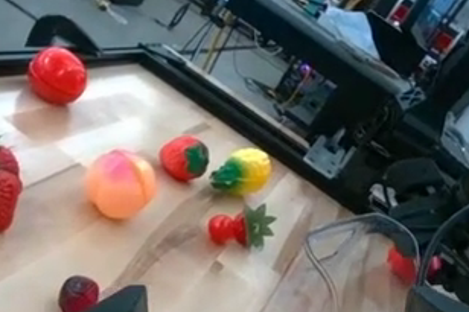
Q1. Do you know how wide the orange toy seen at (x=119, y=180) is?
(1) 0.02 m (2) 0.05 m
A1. (2) 0.05 m

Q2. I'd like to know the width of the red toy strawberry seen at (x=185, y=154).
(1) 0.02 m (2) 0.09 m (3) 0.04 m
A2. (3) 0.04 m

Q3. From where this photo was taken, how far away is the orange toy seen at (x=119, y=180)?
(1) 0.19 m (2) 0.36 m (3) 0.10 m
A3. (2) 0.36 m

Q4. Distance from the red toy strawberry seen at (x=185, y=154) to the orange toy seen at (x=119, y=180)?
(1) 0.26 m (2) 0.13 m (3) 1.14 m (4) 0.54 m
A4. (2) 0.13 m

